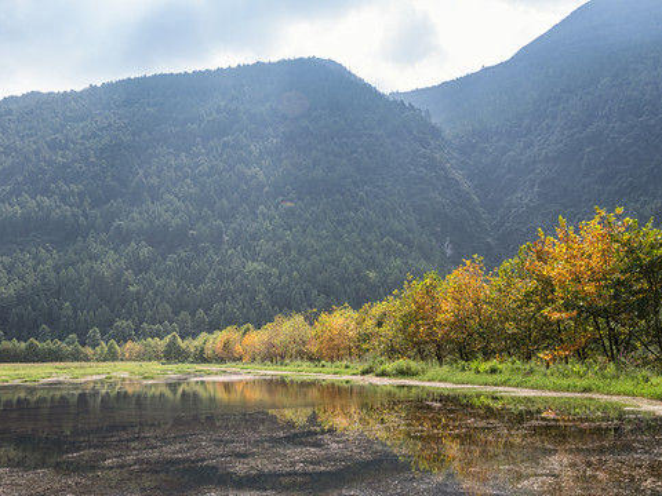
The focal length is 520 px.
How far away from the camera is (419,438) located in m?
14.2

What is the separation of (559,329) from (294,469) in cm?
2753

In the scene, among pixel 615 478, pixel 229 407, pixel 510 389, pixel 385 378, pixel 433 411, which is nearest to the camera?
pixel 615 478

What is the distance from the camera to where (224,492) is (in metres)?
9.07

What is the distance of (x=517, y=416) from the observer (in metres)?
18.1

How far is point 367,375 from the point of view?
48.7 m

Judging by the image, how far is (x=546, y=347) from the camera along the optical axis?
38264 millimetres

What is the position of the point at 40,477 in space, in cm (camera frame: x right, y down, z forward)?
(-601, 477, 1023)

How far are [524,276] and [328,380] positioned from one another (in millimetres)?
17481

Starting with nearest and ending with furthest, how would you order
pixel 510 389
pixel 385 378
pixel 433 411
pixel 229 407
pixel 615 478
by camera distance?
pixel 615 478 < pixel 433 411 < pixel 229 407 < pixel 510 389 < pixel 385 378

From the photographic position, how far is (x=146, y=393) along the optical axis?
114 feet

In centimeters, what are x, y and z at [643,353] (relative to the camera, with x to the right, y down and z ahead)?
(1696, 580, 3073)

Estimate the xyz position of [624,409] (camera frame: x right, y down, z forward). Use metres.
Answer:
(10.00, 5.60, 19.25)

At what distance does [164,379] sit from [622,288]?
43139 mm

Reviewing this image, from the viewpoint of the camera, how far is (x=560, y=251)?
31.4m

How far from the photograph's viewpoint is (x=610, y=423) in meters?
16.1

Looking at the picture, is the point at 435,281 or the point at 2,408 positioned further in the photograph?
the point at 435,281

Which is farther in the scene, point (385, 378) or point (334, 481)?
point (385, 378)

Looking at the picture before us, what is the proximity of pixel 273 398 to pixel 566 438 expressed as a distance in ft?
57.5

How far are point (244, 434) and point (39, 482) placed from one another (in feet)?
22.5

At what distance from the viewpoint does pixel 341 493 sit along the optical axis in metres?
8.92

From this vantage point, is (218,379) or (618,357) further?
(218,379)

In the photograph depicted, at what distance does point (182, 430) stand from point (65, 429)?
4.37 metres
